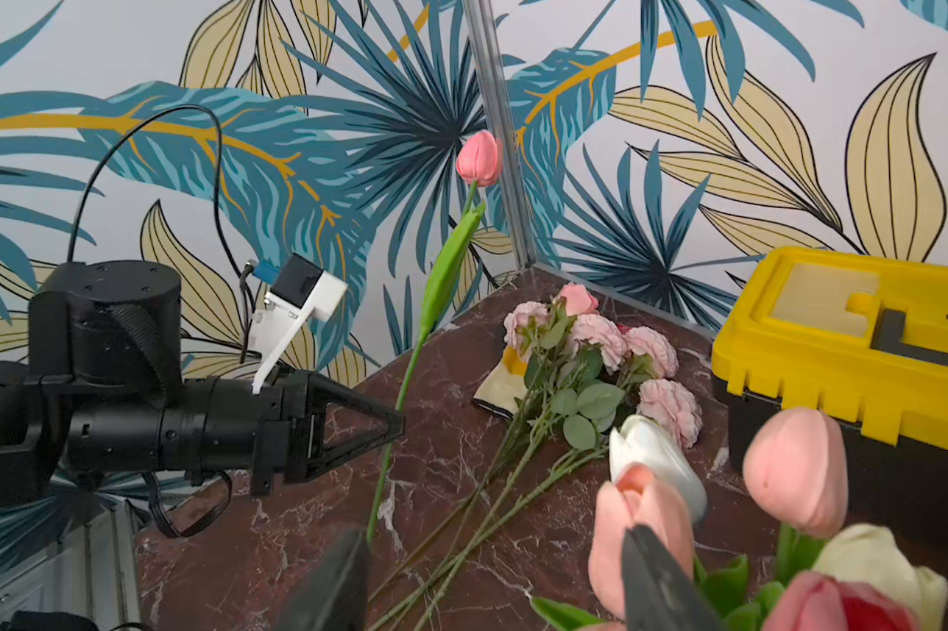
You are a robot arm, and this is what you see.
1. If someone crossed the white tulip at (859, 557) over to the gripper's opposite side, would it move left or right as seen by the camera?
left
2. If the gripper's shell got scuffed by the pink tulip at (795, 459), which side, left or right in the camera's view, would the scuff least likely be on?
left
